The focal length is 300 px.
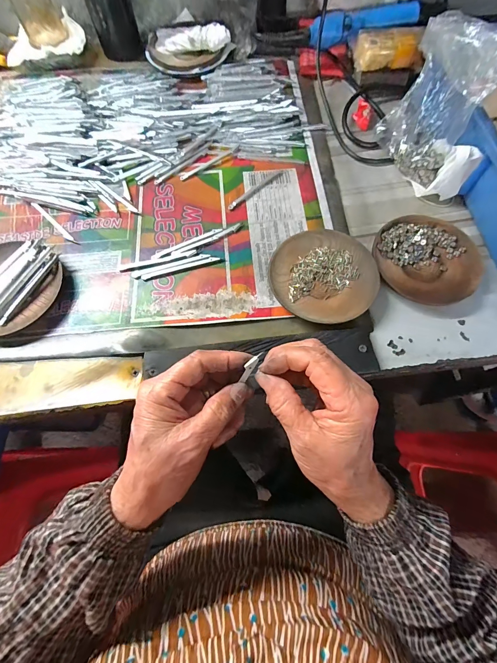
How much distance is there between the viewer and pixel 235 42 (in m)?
0.484

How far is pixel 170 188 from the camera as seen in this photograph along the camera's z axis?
395mm

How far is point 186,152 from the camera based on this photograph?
409 mm

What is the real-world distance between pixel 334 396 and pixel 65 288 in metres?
0.307

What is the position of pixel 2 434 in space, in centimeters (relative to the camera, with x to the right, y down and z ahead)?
(-33.1, 13.8, 40.6)

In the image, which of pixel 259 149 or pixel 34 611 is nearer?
pixel 34 611

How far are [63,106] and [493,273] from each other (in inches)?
23.12

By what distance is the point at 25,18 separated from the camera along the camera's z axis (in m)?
0.447

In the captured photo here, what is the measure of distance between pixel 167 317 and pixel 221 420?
150mm

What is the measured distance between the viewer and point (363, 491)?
0.682 ft

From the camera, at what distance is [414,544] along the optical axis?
0.217m

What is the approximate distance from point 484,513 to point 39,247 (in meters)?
1.108

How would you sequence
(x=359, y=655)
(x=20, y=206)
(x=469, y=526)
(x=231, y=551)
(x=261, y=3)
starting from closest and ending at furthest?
(x=359, y=655)
(x=231, y=551)
(x=20, y=206)
(x=261, y=3)
(x=469, y=526)

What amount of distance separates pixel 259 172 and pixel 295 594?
0.458m

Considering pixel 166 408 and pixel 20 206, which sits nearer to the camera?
pixel 166 408

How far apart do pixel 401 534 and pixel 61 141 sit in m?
0.559

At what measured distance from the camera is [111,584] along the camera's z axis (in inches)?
7.90

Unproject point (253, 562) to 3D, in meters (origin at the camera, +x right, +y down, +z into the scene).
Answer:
(0.005, 0.227, 0.297)

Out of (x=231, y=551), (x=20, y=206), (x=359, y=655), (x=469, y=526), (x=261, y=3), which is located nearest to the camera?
(x=359, y=655)

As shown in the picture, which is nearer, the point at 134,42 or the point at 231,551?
the point at 231,551

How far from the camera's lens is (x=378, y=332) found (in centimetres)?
31.9

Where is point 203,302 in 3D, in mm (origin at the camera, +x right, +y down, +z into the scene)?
(-49, -32, 330)

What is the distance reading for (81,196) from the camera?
379mm
